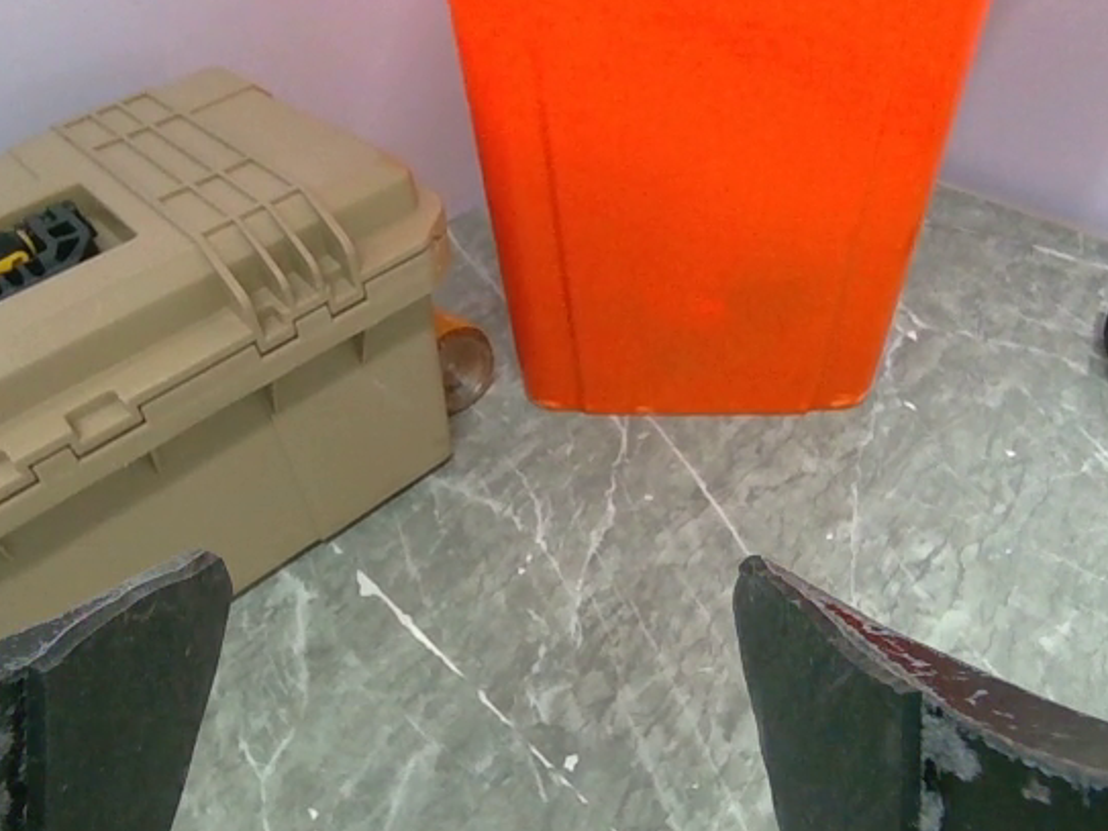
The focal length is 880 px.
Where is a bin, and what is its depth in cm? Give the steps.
Pixel: (711, 109)
Edges: (486, 192), (929, 192)
Size in pixels = 929 − 486 = 443 px
Real size ≈ 23.6 cm
Depth = focal length × real size / size in pixels = 880 × 23.6 / 443 = 46.9 cm
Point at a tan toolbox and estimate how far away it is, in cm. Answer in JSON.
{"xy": [182, 401], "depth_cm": 38.9}
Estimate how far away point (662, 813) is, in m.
0.411
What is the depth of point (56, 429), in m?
0.361
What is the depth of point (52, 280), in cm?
37.8
